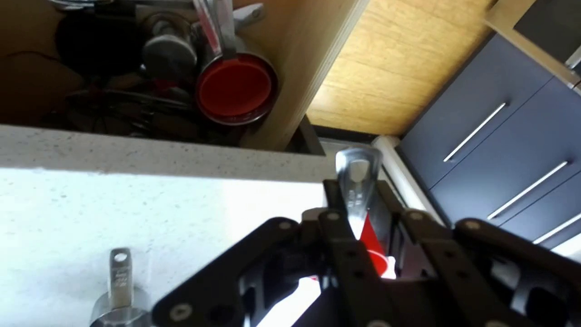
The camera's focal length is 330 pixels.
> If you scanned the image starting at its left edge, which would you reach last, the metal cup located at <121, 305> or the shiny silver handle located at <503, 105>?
the shiny silver handle
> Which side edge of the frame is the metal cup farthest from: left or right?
right
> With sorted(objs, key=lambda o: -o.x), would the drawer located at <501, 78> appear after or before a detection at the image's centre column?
before
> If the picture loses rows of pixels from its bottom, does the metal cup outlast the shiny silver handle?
no
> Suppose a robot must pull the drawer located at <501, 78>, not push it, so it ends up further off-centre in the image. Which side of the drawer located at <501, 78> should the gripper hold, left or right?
right
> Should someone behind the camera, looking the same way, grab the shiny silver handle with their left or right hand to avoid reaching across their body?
right
